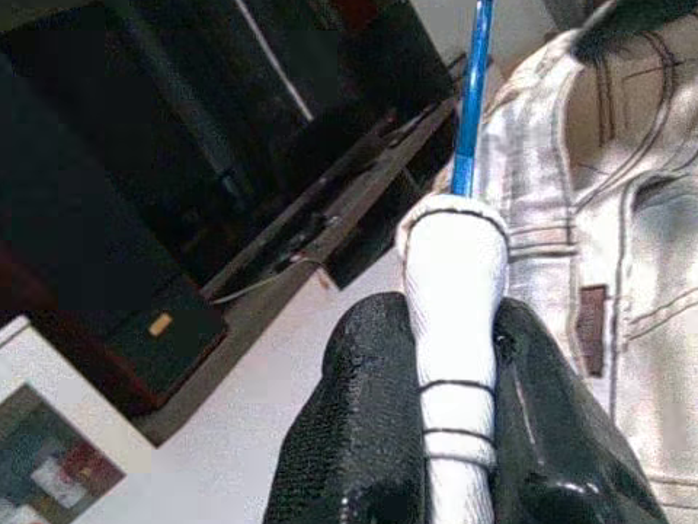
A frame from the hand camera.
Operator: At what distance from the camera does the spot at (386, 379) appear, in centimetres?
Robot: about 6.8 cm
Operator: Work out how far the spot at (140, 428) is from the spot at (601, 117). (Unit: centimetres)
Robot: about 102.0 cm
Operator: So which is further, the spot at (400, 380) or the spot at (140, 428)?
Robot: the spot at (140, 428)
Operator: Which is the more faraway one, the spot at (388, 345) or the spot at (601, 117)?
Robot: the spot at (601, 117)
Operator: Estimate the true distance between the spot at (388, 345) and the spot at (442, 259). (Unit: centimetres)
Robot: about 1.5 cm
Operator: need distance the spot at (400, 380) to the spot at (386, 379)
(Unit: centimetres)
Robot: about 0.2 cm
